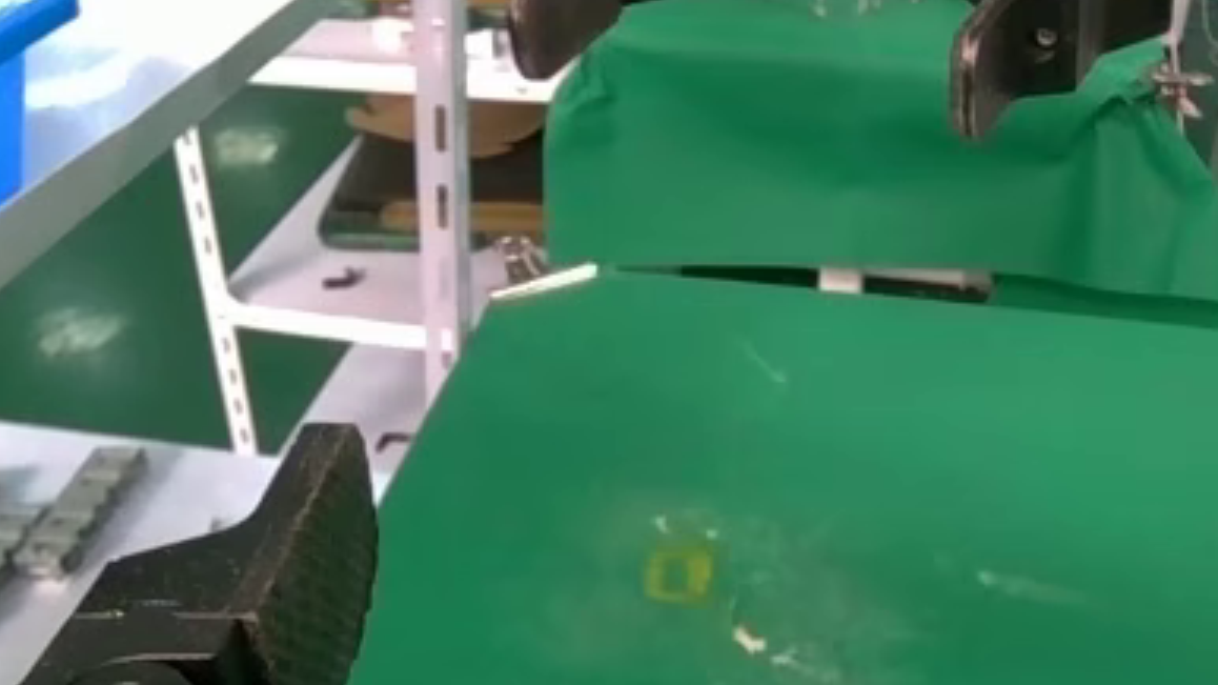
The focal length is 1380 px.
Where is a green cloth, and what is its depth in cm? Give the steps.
Position in the image: (758, 149)
Endpoints: (553, 106), (1206, 173)
Span in the image = √((1206 − 553)² + (173 − 106)²) = 656 px
Actual span ≈ 63.6 cm
Depth = focal length × actual span ÷ span in the image = 1380 × 63.6 ÷ 656 = 133.8 cm
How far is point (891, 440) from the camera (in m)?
0.77
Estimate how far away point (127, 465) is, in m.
0.88
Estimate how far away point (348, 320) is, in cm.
167.6
